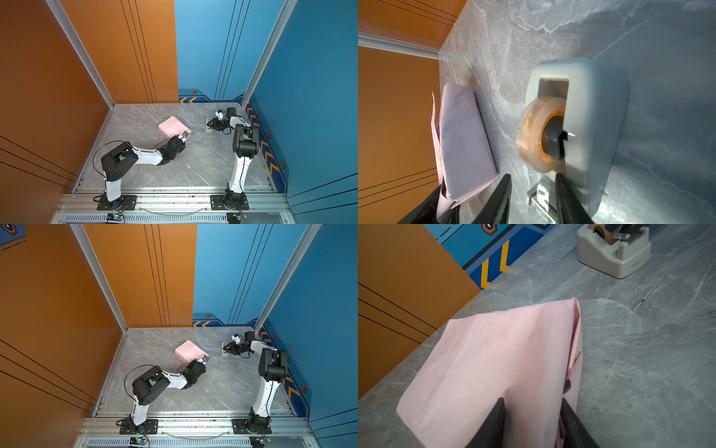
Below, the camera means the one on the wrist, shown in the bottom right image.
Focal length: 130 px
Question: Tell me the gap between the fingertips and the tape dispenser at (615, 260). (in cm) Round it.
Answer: The gap is 22cm.

